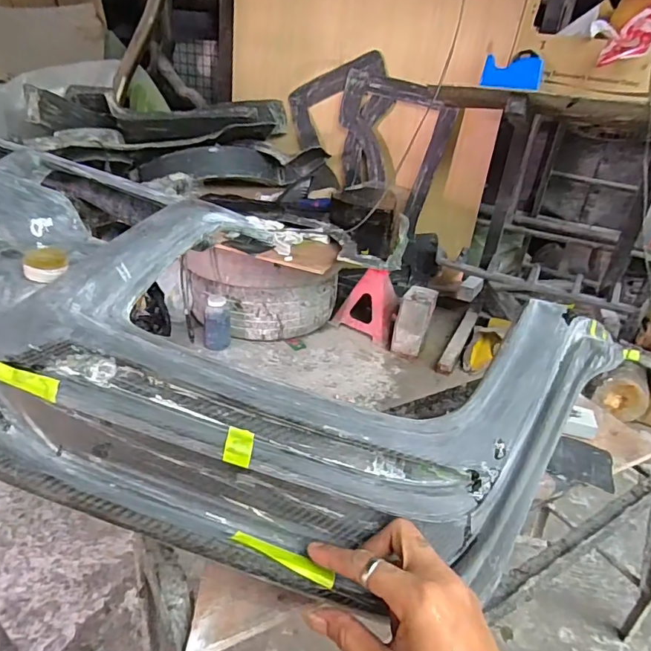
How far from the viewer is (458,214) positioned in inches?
83.74

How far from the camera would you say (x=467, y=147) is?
1995 mm

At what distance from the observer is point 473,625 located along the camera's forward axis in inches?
10.53

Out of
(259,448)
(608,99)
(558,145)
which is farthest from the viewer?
(558,145)

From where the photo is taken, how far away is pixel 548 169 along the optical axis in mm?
2094

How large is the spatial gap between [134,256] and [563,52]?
4.769 feet

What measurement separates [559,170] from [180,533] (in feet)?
7.78

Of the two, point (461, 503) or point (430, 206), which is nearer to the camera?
point (461, 503)

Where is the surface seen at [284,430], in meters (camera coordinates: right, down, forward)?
(-0.030, 0.077, 0.345)

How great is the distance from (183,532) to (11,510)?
3.384 feet

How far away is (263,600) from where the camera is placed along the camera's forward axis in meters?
0.38

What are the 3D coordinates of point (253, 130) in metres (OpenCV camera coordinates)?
(-0.302, -0.820, 1.981)

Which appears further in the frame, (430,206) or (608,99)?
(430,206)

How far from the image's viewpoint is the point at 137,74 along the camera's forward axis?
2361mm

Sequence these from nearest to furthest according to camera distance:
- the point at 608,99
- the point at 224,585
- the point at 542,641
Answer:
the point at 224,585, the point at 542,641, the point at 608,99

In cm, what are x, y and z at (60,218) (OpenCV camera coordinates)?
(-27.8, -11.2, 49.4)

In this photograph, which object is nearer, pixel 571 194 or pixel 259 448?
pixel 259 448

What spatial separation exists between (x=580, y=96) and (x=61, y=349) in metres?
1.47

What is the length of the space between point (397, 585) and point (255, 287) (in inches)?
57.29

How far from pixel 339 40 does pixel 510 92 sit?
0.96 metres

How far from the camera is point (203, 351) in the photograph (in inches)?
70.42

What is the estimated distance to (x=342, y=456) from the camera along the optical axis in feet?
1.14

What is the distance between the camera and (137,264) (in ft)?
1.27
